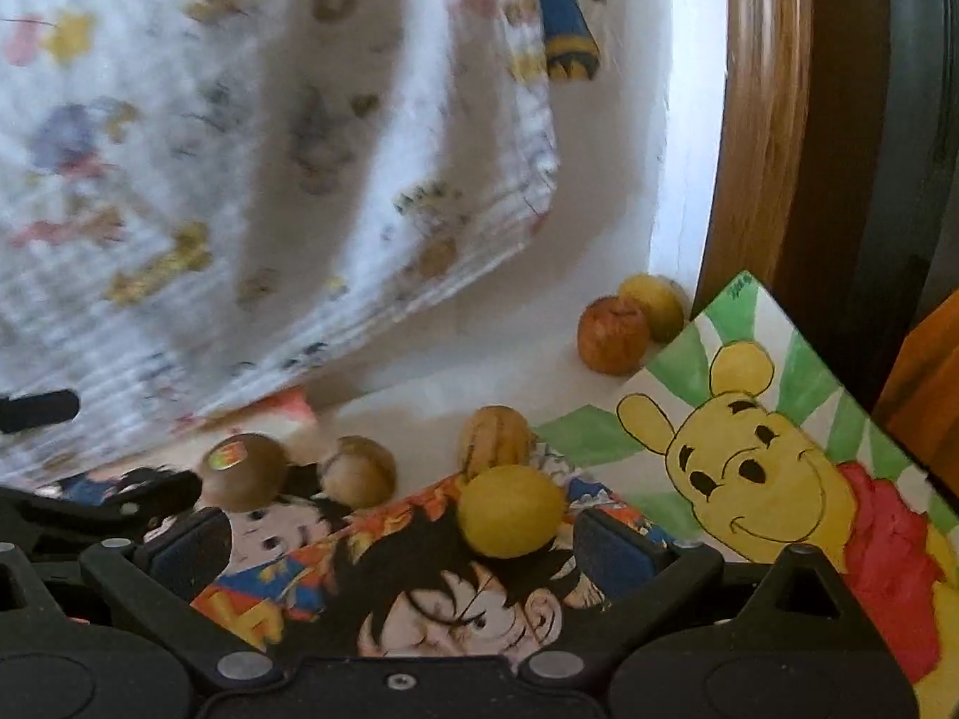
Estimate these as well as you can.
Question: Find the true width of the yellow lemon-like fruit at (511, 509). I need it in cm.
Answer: roughly 6.2 cm

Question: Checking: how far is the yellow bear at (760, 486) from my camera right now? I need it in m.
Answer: Depth: 0.321 m.

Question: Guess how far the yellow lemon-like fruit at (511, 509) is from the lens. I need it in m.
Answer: The depth is 0.287 m.

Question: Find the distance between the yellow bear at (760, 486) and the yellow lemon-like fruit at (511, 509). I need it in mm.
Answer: Just about 204 mm.

